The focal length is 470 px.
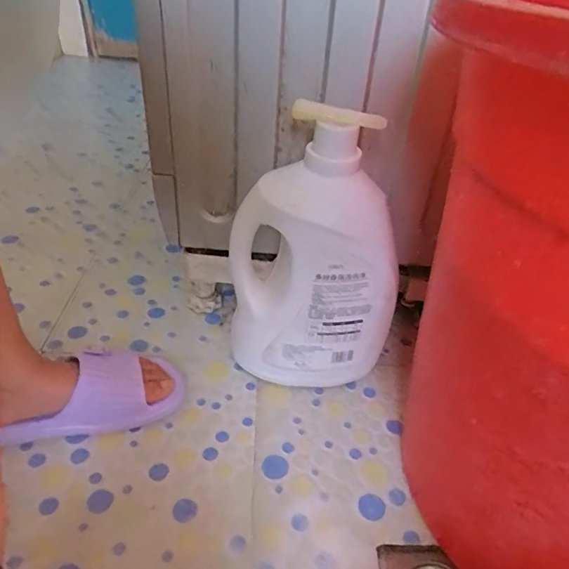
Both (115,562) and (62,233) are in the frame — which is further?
(62,233)

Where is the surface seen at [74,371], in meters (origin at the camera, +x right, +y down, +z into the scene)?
(-0.244, 0.101, 0.540)

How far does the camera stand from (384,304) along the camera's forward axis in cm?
56.4

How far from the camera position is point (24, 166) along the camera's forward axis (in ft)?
3.537

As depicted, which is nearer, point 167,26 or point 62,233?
point 167,26

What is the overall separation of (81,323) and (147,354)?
123 mm

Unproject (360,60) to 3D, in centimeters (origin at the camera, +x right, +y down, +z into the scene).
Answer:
(9.3, -27.4, 56.9)

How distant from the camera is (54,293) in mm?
753

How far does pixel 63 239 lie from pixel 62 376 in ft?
1.443

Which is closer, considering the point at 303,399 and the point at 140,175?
the point at 303,399

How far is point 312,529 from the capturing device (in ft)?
1.581

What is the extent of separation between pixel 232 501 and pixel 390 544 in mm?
169

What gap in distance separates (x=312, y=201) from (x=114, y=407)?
1.084 ft

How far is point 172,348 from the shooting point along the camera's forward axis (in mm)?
677

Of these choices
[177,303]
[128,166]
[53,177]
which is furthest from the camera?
[128,166]

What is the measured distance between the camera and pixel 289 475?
528mm

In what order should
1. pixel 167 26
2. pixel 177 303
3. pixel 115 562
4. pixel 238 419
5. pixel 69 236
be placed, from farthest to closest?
pixel 69 236, pixel 177 303, pixel 238 419, pixel 167 26, pixel 115 562

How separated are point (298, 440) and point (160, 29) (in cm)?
50.0

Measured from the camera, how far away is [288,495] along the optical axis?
1.672ft

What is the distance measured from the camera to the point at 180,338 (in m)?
0.697

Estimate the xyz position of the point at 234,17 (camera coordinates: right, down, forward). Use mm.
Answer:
(-56, -296, 517)

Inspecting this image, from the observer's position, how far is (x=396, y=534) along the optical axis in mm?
480

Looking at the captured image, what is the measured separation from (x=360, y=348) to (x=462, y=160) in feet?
0.851
